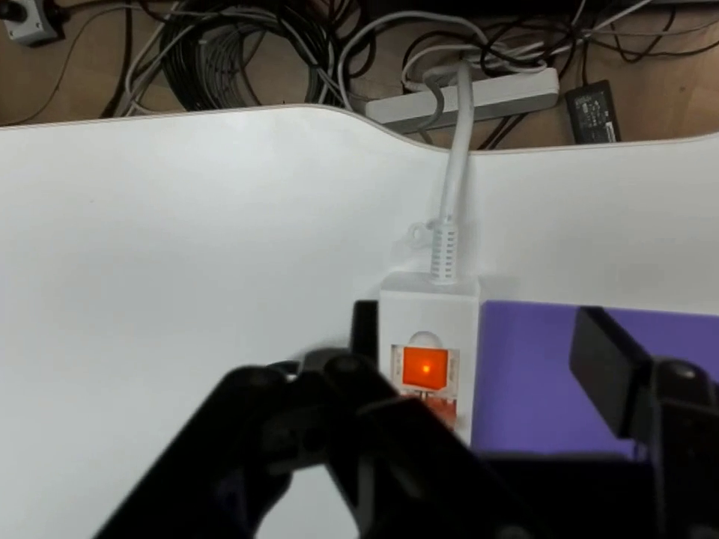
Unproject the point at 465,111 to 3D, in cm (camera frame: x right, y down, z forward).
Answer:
(5.5, -8.3, 28.5)

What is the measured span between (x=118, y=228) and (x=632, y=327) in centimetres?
29.0

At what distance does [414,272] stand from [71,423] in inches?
9.67

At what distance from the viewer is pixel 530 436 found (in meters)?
0.305

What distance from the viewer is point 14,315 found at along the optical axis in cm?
35.1

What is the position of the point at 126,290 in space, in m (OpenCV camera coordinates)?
(-0.138, 0.013, 0.332)

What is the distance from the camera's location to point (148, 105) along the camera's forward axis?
117.1cm

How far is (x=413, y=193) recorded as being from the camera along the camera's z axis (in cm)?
28.7

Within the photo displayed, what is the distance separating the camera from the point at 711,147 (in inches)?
10.12

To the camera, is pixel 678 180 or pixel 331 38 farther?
pixel 331 38

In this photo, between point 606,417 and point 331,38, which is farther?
point 331,38

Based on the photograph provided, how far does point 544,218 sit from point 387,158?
3.41 inches

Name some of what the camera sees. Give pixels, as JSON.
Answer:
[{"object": "white cord", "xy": [455, 173]}]

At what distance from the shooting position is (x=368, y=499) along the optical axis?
104 millimetres

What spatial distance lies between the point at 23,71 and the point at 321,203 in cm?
122.9

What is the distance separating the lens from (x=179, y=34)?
1.105m

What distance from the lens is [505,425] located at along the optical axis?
307 millimetres

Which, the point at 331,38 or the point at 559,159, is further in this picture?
the point at 331,38
